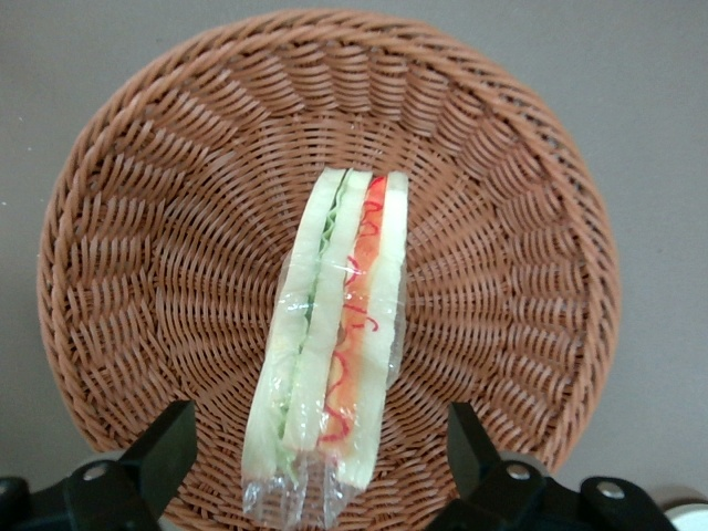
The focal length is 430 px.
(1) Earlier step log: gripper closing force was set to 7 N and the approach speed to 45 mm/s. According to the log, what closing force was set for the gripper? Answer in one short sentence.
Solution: The gripper's closing force was set to 7 N.
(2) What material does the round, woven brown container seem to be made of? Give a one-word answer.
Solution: Wicker
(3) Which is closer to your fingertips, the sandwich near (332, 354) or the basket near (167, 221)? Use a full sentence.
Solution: Looking at the sandwich near (332, 354) and the basket near (167, 221), the one closer to the robot's fingers is the sandwich.
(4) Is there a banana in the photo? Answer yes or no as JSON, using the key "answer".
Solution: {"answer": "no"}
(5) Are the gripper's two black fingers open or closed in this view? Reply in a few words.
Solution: The gripper is open.
